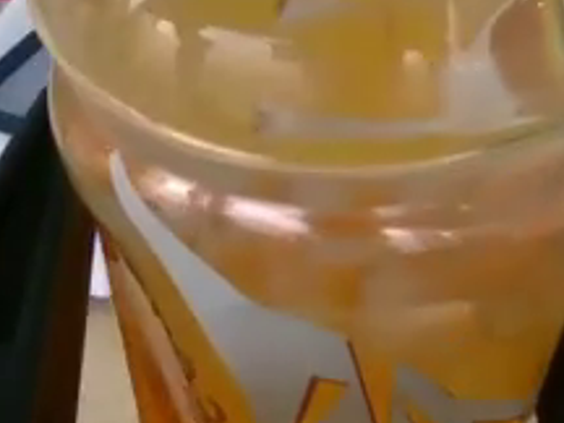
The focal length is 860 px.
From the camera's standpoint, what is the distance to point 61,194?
0.098 metres

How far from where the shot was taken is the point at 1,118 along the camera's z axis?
0.342 meters

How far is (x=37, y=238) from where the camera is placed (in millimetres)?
93

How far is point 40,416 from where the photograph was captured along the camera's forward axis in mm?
78
